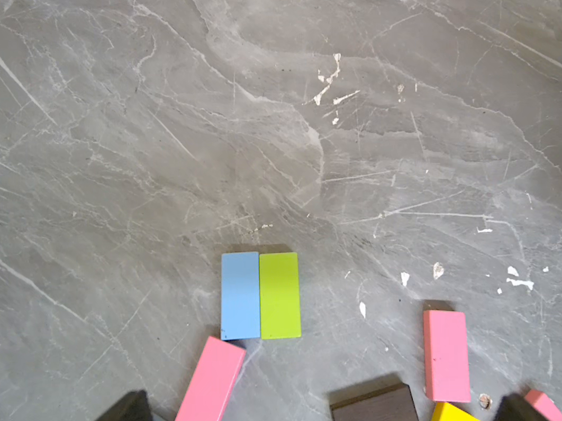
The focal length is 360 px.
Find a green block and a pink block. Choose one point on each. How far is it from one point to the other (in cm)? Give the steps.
Green block: pixel (279, 265), depth ~ 27.7 cm
Pink block: pixel (202, 410), depth ~ 24.4 cm
Offset in the image plane ~ 10.2 cm
Depth offset = 27.7 - 24.4 = 3.3 cm
Distance = sqrt(offset in the image plane**2 + depth offset**2) = sqrt(10.2**2 + 3.3**2) = 10.7 cm
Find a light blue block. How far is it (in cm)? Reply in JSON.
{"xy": [241, 265], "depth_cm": 27.5}
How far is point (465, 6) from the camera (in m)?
0.393
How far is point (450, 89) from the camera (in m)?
0.358
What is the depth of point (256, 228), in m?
0.300
